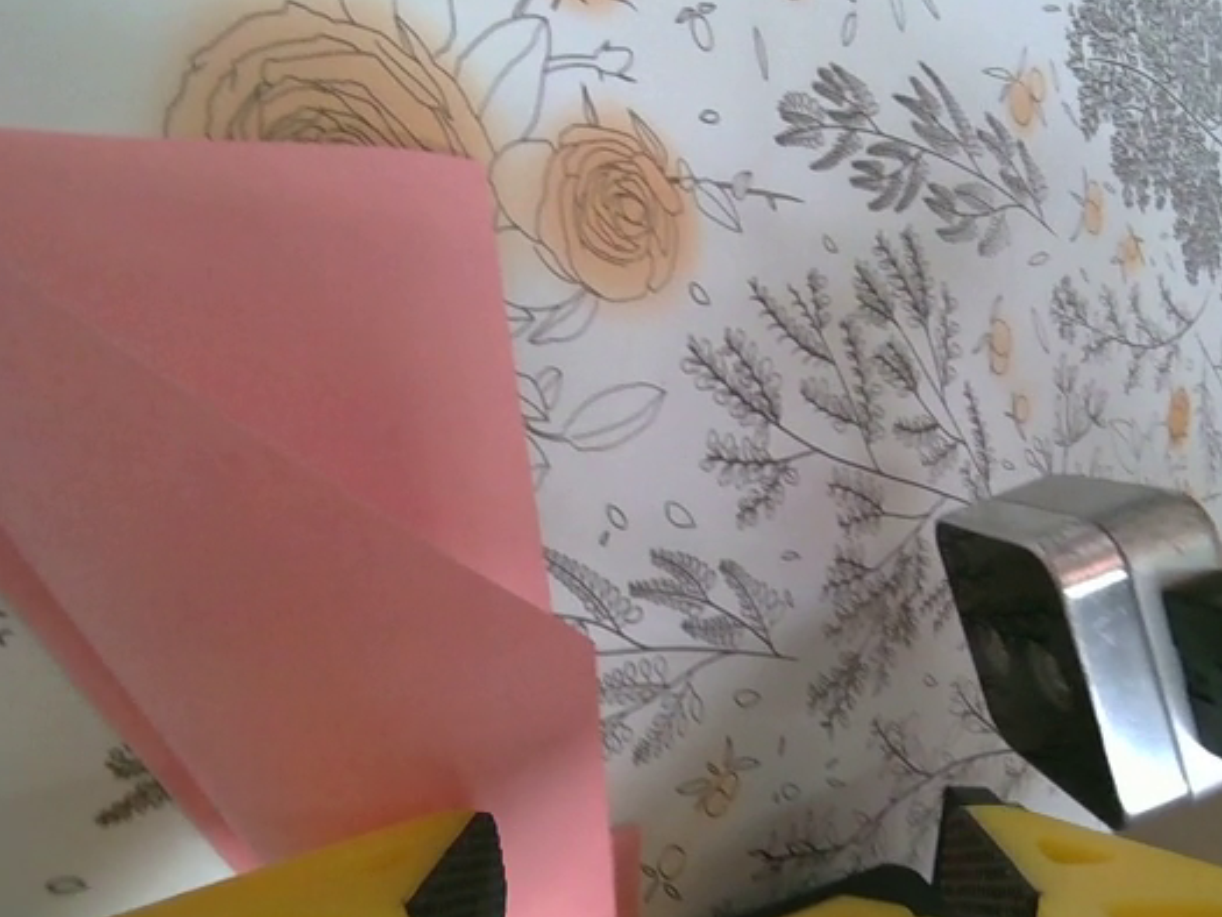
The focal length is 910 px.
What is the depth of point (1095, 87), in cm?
25.8
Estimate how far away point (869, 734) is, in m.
0.19
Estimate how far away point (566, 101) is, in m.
0.13
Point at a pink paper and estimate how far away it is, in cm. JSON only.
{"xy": [245, 489], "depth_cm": 8.6}
